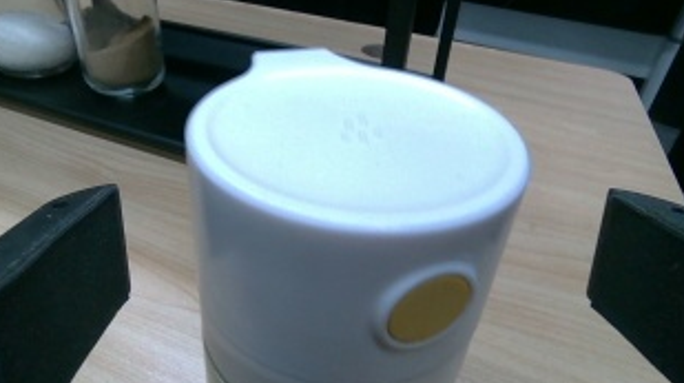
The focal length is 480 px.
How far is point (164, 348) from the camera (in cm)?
19.3
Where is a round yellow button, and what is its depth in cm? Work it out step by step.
Location: (430, 306)
Edges: (398, 339), (462, 275)
Apparent span = √((462 − 398)² + (339 − 275)²) = 91 px
True span ≈ 1.4 cm
Depth = focal length × true span / apparent span = 480 × 1.4 / 91 = 7.4 cm
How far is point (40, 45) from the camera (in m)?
0.36
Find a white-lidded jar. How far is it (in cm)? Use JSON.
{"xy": [357, 164], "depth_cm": 7.7}
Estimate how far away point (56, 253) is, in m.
0.07
